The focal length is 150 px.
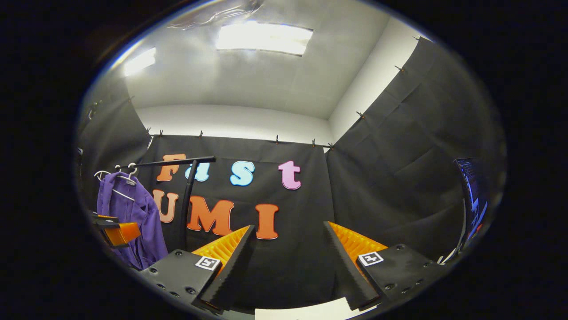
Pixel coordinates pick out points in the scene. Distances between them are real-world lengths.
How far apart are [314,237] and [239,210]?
626 millimetres

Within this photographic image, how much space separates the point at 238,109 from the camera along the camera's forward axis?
8.238 ft

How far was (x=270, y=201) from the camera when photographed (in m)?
1.096

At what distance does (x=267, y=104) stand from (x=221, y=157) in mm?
1796

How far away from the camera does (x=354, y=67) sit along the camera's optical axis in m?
1.586

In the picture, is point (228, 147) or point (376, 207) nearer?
point (376, 207)

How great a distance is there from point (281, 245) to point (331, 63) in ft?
8.648

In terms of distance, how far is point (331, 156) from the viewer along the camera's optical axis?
4.894 feet

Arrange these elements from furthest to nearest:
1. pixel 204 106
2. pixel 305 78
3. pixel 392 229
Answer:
pixel 204 106 → pixel 305 78 → pixel 392 229

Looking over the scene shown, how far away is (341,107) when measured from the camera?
2285 millimetres

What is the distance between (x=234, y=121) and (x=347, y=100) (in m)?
2.012

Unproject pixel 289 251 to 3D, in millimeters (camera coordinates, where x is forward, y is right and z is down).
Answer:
(871, 36, 748)

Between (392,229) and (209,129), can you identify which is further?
(209,129)

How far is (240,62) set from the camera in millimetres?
1632

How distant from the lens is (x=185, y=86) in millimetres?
1884

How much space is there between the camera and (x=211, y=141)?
1.359m

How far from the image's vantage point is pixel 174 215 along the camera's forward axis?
2.694 ft

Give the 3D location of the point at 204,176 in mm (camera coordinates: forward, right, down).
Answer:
(1100, -702, 131)

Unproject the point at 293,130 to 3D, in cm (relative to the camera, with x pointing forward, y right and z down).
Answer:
(247.4, 14.8, -64.7)

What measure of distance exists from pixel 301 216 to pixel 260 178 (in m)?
0.501

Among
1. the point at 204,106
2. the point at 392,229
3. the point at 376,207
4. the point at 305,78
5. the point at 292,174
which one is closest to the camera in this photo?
the point at 392,229

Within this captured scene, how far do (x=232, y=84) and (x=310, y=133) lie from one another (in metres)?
1.769

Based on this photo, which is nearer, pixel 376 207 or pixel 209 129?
pixel 376 207
